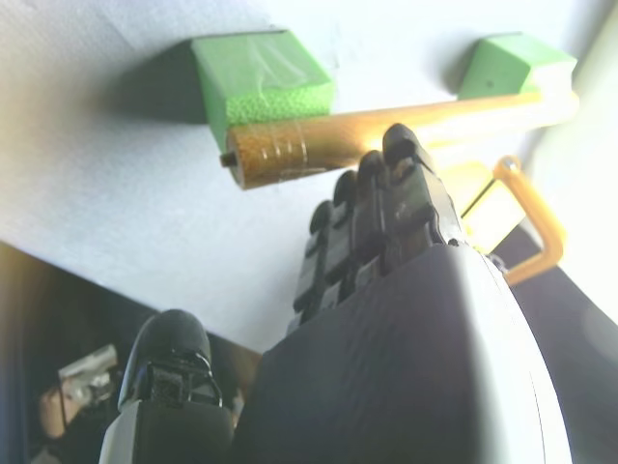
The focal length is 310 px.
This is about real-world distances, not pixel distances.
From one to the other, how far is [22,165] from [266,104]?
0.110 meters

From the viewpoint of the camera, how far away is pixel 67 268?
0.171 metres

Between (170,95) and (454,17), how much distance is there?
0.568 feet

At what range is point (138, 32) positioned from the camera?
0.111 m

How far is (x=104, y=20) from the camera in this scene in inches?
4.06

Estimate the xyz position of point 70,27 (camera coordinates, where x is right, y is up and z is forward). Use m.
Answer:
(-0.090, 0.072, 0.099)

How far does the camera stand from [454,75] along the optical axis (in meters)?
0.218

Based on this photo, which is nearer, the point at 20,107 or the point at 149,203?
the point at 20,107

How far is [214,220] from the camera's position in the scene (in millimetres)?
207

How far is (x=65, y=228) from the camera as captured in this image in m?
0.154

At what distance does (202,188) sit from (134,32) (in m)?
0.086

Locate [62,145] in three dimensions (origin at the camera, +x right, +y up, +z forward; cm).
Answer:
(-11.5, 3.9, 12.6)

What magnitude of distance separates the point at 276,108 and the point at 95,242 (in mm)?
137

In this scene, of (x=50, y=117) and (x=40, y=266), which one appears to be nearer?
(x=50, y=117)

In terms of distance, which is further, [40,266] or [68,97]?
[40,266]

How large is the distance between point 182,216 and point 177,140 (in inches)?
2.12

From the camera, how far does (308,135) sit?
0.113 metres

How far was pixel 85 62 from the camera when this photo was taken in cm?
10.9

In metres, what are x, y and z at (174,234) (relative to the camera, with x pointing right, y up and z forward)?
(-0.100, 0.001, 0.196)

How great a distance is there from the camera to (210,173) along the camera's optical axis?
0.581 ft

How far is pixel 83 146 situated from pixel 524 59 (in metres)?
0.255
